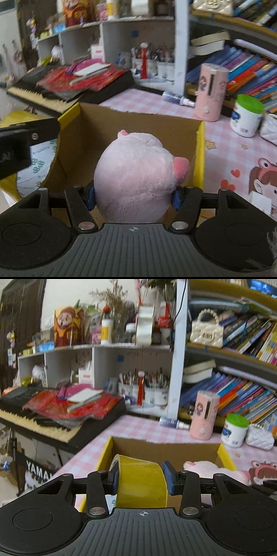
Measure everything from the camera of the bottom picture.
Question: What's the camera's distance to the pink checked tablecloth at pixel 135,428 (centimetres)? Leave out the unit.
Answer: 60.1

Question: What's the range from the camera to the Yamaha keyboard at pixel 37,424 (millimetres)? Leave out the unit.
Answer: 536

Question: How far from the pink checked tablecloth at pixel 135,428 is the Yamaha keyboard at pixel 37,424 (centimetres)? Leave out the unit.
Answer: 39.2

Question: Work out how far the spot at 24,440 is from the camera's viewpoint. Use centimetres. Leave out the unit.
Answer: 160.2

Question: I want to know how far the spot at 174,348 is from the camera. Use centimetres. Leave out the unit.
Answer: 53.6

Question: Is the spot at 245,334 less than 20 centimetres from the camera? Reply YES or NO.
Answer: NO

